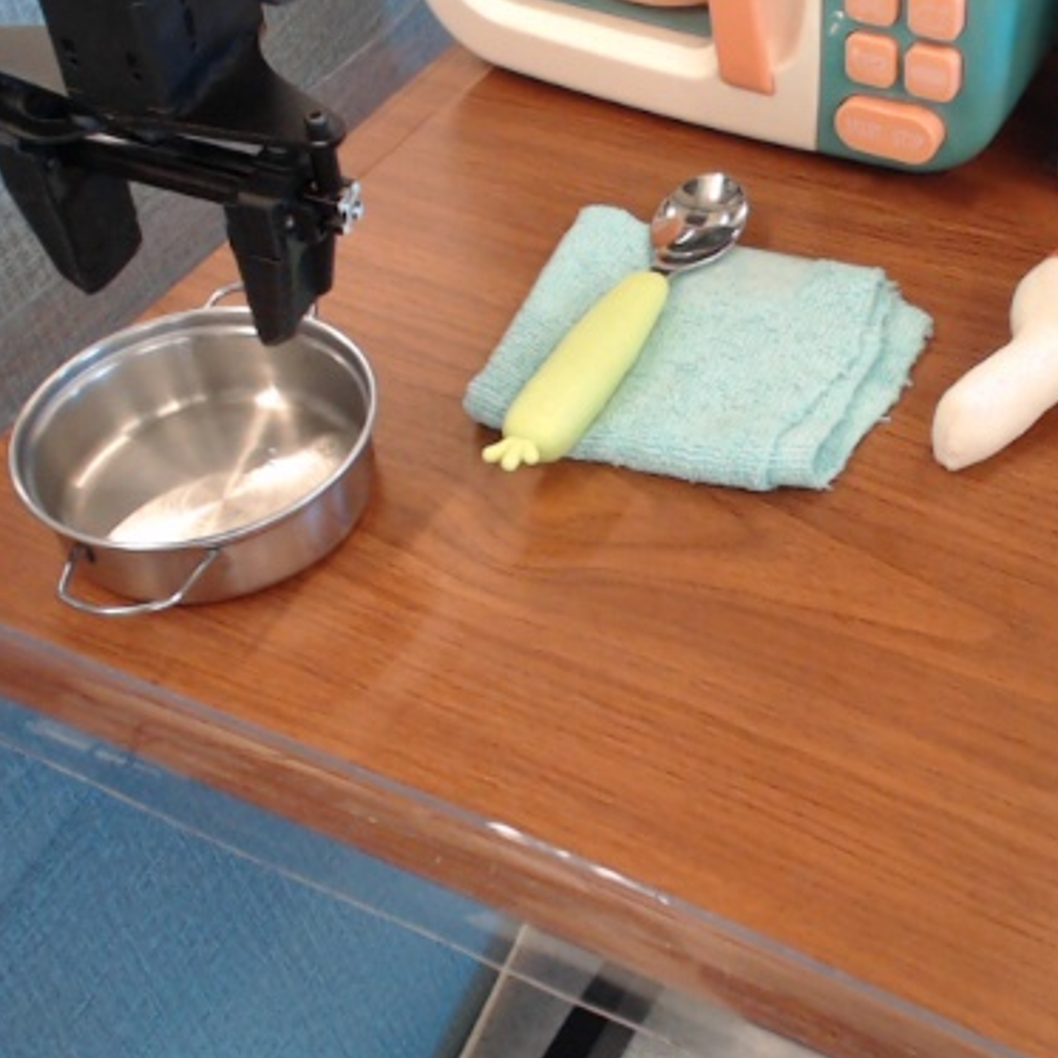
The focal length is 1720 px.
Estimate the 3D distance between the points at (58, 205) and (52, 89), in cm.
3.5
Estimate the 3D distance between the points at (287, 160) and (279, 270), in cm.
2.8
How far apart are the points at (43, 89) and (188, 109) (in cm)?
3.6
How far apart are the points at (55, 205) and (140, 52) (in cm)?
6.4
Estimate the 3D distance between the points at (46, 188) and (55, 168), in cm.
0.6
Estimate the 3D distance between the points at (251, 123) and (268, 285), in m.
0.043
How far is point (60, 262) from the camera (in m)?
0.450
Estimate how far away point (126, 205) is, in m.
0.463
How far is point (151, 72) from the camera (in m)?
0.392
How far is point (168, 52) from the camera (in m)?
0.393
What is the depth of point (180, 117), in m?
0.404
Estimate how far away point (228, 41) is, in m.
0.416
